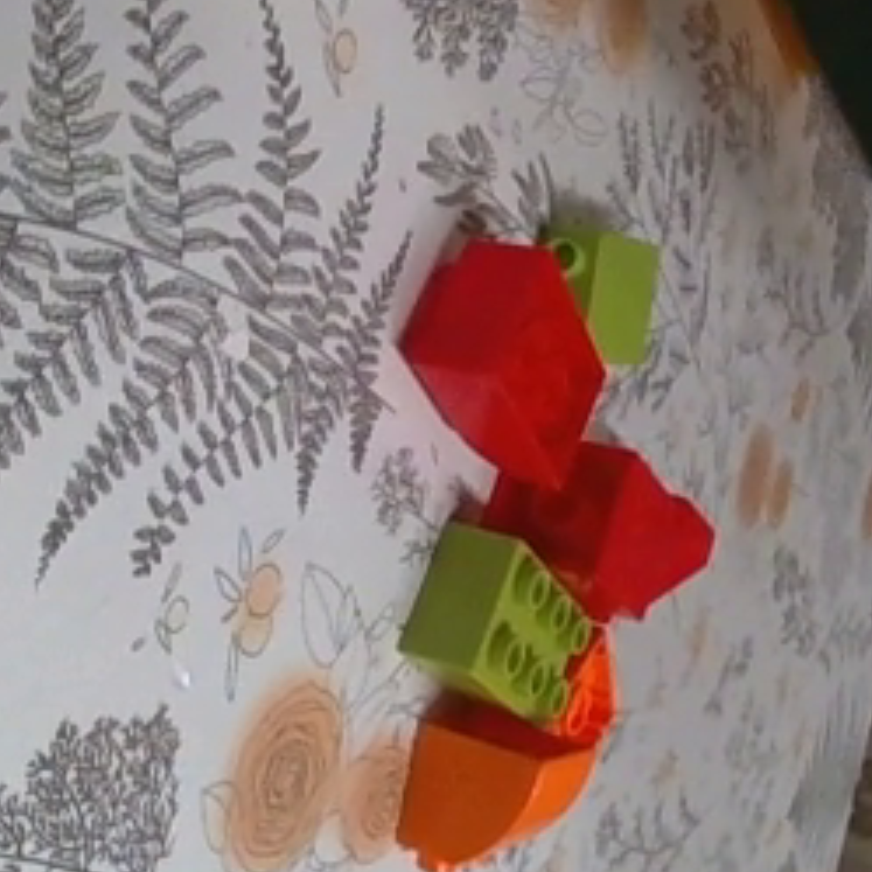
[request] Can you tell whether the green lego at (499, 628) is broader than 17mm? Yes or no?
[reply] Yes.
